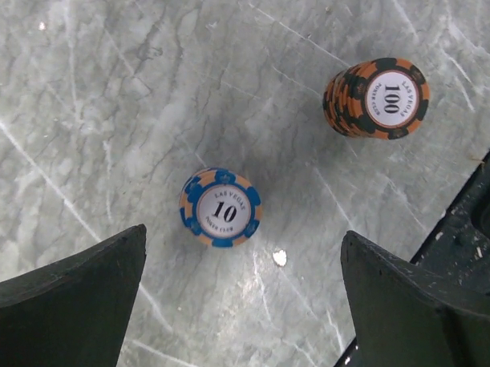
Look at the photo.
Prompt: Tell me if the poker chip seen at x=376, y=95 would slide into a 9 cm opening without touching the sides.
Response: yes

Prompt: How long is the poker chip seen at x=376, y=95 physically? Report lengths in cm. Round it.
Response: 5 cm

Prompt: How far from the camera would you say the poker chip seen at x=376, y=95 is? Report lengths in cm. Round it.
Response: 17 cm

